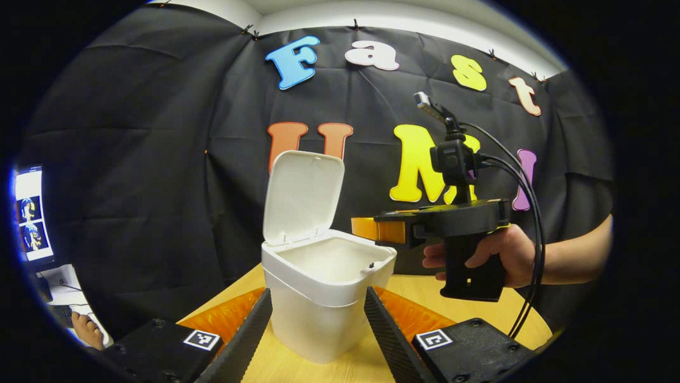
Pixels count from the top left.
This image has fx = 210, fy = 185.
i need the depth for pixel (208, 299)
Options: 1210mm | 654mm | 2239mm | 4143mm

654mm

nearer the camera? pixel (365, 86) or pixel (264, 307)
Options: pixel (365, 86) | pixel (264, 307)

pixel (264, 307)

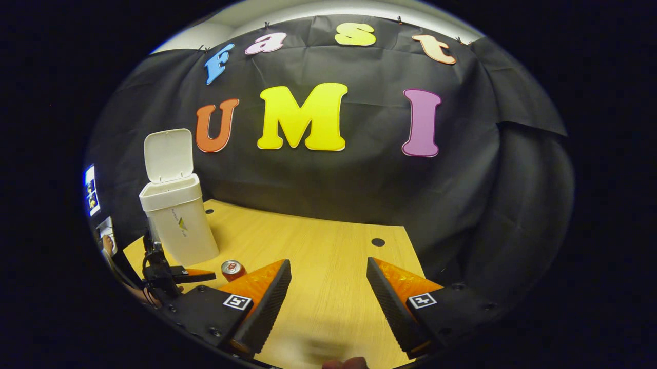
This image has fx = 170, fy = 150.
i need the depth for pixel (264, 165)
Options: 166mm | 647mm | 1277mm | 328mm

647mm

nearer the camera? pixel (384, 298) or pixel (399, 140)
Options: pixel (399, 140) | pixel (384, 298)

pixel (384, 298)

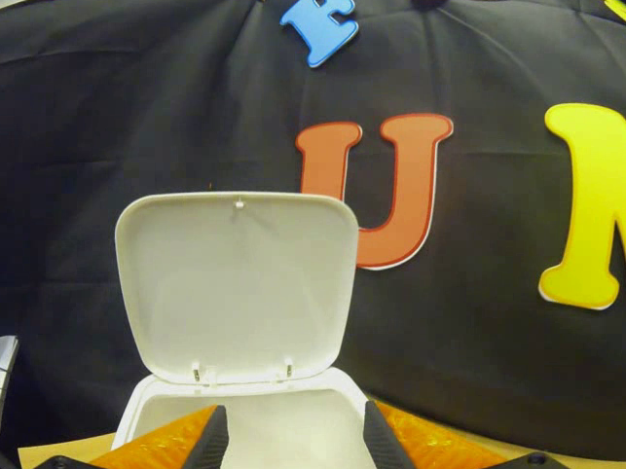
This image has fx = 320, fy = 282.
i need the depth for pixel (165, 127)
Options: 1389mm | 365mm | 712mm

712mm

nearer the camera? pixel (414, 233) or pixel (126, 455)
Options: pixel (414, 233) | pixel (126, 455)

pixel (126, 455)

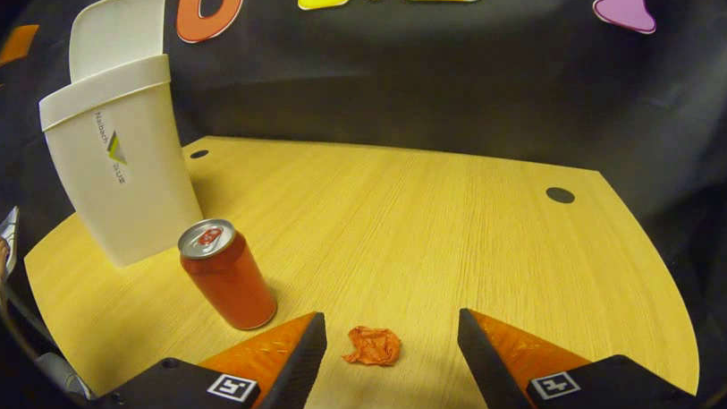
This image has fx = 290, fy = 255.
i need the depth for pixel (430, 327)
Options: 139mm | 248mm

248mm

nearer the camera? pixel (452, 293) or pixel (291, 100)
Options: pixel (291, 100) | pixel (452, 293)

pixel (452, 293)

